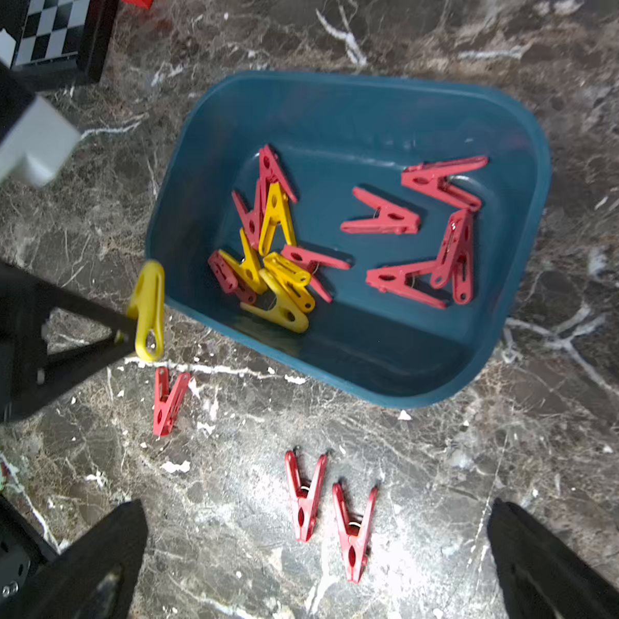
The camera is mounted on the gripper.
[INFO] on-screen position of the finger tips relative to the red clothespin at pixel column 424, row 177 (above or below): below
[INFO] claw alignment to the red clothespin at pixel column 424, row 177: 7 cm right and 6 cm up
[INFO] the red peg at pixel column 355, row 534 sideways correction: 3 cm right
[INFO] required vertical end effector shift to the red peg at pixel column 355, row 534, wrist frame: 14 cm down
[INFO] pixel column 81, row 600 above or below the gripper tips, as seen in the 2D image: below
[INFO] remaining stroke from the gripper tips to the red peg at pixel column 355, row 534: 8 cm
